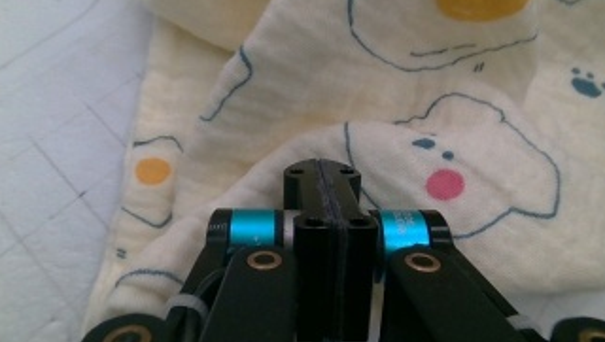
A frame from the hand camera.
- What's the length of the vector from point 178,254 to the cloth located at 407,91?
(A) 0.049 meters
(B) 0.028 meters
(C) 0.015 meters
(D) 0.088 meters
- D
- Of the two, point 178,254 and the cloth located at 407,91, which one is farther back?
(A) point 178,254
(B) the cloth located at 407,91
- B
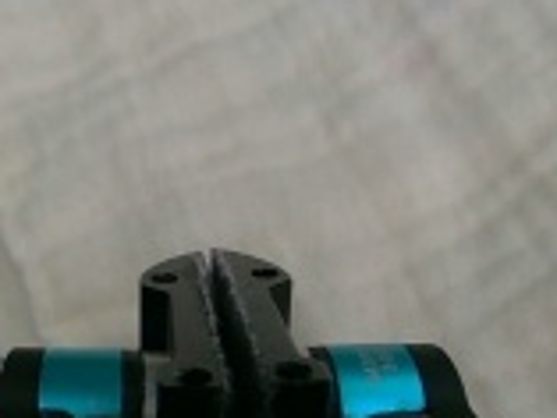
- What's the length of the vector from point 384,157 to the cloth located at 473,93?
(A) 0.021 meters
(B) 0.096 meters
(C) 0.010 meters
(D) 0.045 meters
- A
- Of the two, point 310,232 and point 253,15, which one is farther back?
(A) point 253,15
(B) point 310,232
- A
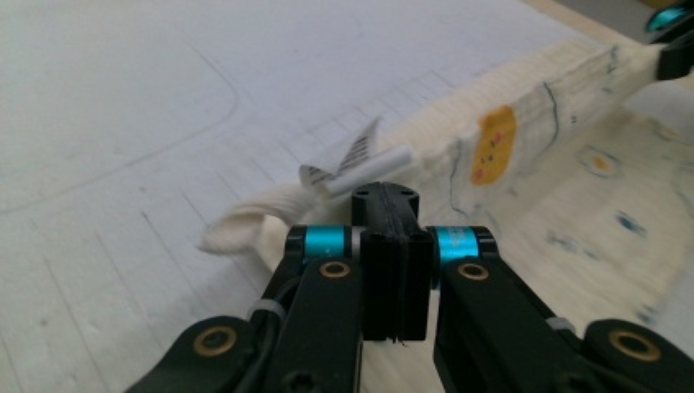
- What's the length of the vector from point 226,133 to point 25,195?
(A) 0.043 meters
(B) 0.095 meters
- B
